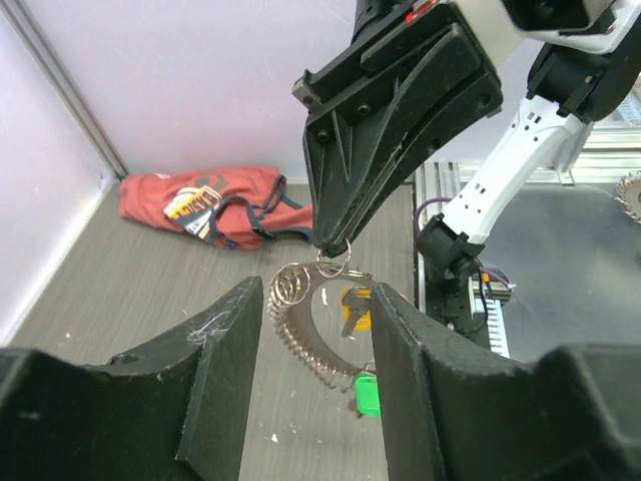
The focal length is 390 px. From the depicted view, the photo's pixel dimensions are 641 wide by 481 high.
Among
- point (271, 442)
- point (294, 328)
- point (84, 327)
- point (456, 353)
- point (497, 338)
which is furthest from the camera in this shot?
point (84, 327)

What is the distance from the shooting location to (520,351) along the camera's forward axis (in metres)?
0.58

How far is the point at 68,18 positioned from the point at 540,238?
0.94 meters

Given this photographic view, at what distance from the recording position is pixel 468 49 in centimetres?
17.7

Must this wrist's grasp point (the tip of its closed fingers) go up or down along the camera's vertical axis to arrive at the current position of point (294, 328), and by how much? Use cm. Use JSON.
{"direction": "down", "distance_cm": 3.5}

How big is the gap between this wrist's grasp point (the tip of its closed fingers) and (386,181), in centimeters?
8.0

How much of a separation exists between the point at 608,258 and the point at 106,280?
2.982 feet

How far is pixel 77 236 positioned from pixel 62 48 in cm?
37.3

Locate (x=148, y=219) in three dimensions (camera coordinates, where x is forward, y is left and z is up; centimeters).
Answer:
(81.1, 35.7, 4.6)

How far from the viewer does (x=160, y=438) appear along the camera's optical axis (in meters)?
0.06

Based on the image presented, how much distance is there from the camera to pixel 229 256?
756mm

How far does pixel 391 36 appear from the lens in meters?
0.19

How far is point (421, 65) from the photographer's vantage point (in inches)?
7.11

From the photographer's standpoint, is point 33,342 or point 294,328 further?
point 33,342

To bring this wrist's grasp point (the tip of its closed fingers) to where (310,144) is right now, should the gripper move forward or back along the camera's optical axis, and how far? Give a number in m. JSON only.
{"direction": "forward", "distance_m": 0.080}

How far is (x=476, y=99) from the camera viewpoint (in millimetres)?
196

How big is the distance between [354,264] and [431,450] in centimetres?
64.5

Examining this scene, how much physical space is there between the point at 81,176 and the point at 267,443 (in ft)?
2.32

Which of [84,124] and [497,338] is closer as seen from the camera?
[497,338]

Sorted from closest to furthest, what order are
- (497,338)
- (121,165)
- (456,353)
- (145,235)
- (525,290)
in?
(456,353) → (497,338) → (525,290) → (145,235) → (121,165)

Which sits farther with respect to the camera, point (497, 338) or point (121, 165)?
point (121, 165)

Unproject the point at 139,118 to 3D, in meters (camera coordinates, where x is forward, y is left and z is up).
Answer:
(0.853, 0.397, 0.271)

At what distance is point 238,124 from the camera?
83.2cm

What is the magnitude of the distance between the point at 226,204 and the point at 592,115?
58.9cm

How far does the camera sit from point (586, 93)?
0.42 meters

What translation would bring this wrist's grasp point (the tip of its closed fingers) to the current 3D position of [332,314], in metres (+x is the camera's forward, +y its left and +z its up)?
(0.504, -0.021, -0.103)

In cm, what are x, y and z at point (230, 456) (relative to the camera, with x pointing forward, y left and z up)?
(9.9, 2.3, -5.4)
